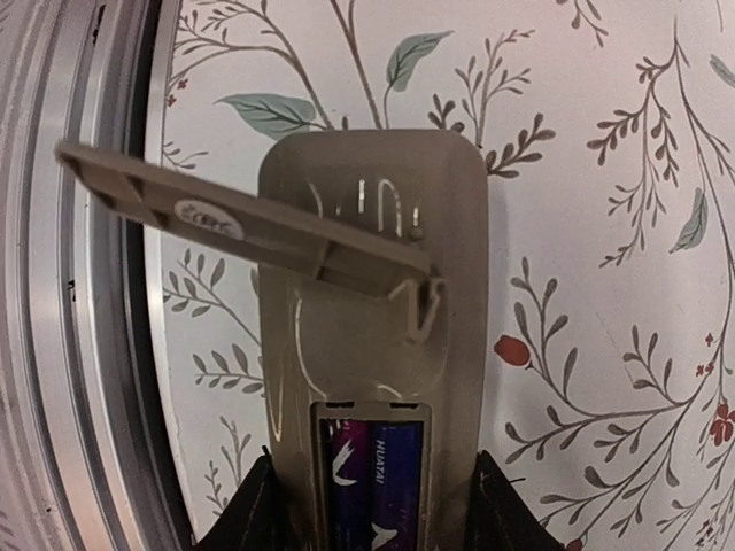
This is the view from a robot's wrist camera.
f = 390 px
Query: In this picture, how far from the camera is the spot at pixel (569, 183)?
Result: 100 millimeters
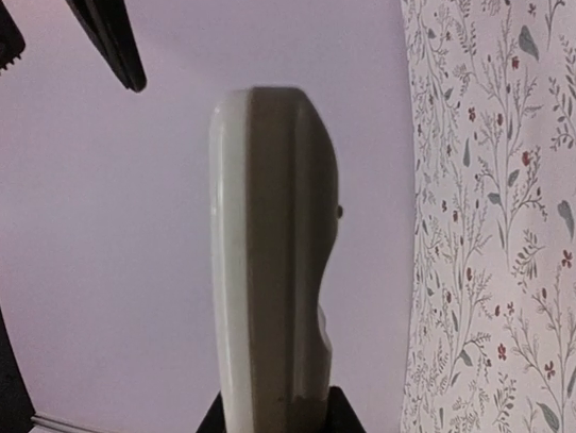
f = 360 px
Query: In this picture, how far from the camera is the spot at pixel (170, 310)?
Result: 656 millimeters
